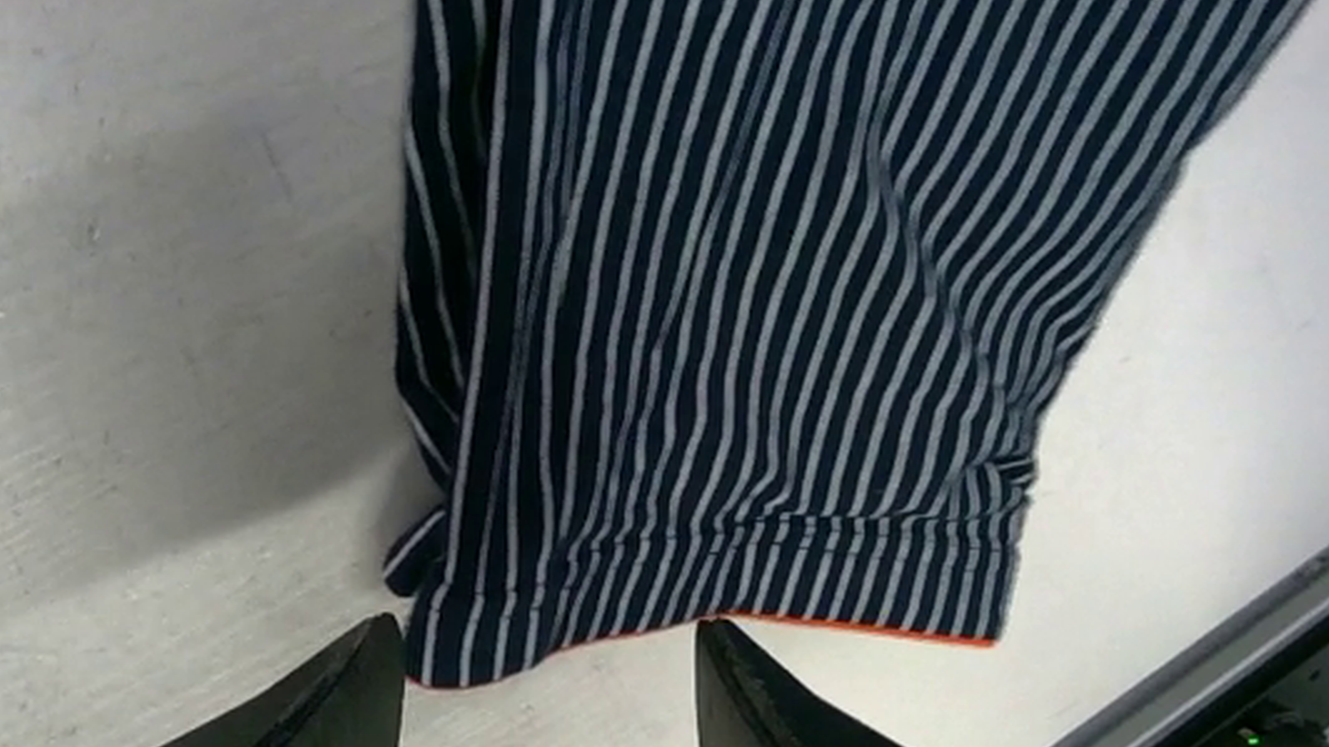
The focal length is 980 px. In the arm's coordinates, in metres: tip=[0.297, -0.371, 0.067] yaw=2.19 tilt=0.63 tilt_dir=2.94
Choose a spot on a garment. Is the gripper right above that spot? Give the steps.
Garment: at (785, 196)
Where the gripper would land: (470, 527)
Error right in the image ≈ 0.066 m
Error up in the image ≈ 0.053 m
Image right, in the arm's axes = (cos(yaw), sin(yaw)) = (cos(2.19), sin(2.19)) = (-0.580, 0.814)
Image up, in the arm's axes = (-sin(yaw), cos(yaw)) = (-0.814, -0.580)
Move = error right · image right + error up · image up = 0.066 · (-0.580, 0.814) + 0.053 · (-0.814, -0.580) = (-0.081, 0.023) m
Target = tip + move = (0.297, -0.371) + (-0.081, 0.023) = (0.216, -0.348) m
Length of the move = √((-0.081)² + 0.023²) = 0.084 m
Lined up (within 0.02 m)? 0.084 ≥ 0.02, so no
